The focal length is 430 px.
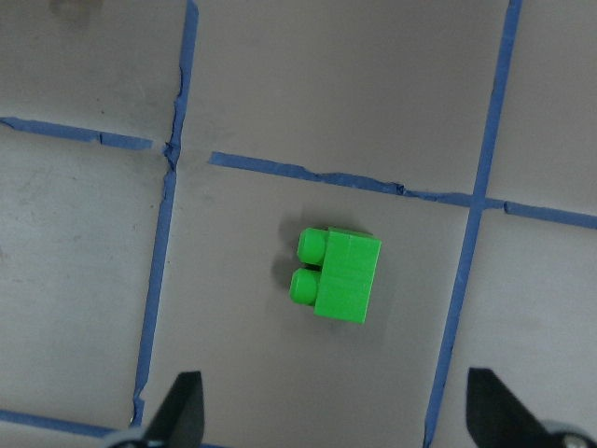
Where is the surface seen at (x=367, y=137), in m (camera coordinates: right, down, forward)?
(0.051, -0.066, 0.334)

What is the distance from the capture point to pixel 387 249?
343 millimetres

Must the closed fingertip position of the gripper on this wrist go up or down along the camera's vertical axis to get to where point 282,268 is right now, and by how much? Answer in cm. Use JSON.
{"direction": "up", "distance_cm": 2.2}

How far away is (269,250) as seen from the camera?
0.344 metres

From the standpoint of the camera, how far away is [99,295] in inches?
13.76

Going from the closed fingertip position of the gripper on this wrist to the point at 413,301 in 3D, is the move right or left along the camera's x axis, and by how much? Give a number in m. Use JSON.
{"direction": "right", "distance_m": 0.079}

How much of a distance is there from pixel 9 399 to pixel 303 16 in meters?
0.390

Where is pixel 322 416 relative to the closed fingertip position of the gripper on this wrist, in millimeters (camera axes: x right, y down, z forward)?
(6, 102, 199)

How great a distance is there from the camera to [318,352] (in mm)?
353

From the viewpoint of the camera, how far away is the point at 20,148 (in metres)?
0.337

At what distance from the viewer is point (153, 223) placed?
1.124 feet

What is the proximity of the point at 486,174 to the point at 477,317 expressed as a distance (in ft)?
0.377

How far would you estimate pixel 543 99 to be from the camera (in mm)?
331

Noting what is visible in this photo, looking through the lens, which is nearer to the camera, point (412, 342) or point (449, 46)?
point (449, 46)

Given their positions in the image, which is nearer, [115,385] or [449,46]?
[449,46]

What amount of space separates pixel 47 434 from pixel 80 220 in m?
0.185

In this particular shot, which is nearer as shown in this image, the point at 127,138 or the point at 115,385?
the point at 127,138

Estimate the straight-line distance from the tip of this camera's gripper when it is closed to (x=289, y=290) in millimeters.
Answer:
188

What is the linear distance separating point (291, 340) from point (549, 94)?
277mm

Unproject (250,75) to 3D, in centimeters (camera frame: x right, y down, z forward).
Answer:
(-3.8, -11.3, 32.9)

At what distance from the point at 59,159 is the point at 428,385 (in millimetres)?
346

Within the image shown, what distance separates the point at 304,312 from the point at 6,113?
0.918 ft

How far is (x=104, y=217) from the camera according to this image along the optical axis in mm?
342

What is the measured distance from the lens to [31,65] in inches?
12.99

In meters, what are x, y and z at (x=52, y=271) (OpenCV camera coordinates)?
(-0.199, 0.038, 0.347)
